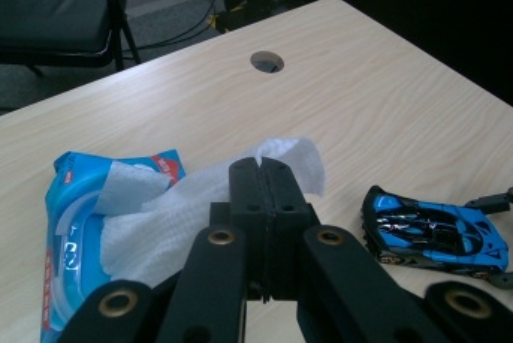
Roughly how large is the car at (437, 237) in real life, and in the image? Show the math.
Actual size ≈ 14.6 cm
Endpoints: (363, 221), (508, 253)
Size in pixels = √((508 - 363)² + (253 - 221)²) = 148 px
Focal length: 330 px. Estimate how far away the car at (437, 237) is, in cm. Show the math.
Distance = focal length · actual size / size in pixels = 330 · 14.6 / 148 = 32.6 cm
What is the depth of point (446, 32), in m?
0.801
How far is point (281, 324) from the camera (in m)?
0.269
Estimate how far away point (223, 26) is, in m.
1.609
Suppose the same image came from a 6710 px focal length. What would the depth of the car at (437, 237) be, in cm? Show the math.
Distance = focal length · actual size / size in pixels = 6710 · 14.6 / 148 = 661.9 cm
